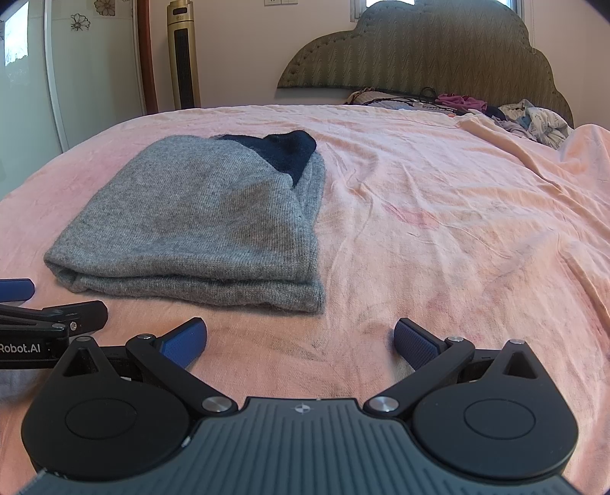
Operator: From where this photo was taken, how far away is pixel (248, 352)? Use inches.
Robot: 5.1 inches.
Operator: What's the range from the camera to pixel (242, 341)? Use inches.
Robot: 5.3 inches.
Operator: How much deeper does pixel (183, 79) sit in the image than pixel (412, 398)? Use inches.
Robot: 38.2 inches.
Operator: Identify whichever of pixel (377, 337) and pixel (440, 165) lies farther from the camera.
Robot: Pixel (440, 165).
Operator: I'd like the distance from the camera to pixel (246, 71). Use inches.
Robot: 46.6 inches.
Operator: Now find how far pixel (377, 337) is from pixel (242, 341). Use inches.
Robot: 2.7 inches.
